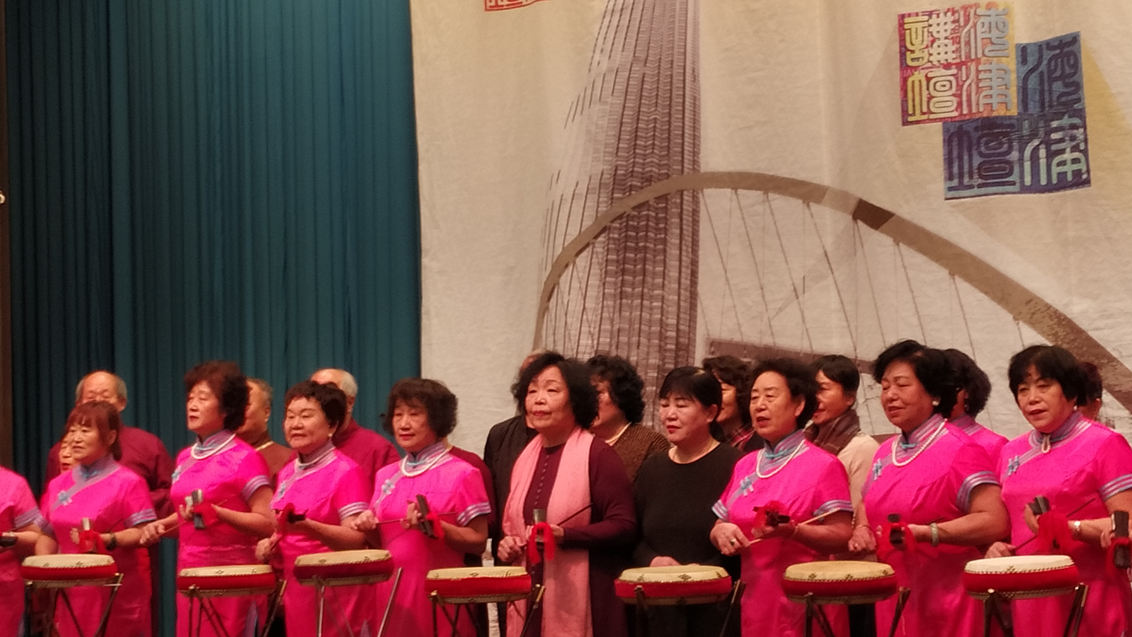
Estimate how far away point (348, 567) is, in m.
3.027
